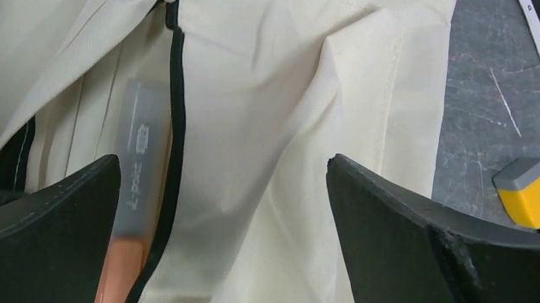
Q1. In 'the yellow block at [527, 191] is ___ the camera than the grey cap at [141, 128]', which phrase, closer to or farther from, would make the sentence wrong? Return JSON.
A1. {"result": "closer to"}

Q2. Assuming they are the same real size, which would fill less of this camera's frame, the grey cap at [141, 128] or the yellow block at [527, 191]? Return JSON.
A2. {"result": "the yellow block"}

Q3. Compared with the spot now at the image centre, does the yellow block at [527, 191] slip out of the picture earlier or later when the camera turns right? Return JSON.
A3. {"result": "later"}

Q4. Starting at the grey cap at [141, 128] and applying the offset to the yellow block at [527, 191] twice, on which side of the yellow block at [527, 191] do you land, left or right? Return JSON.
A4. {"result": "right"}

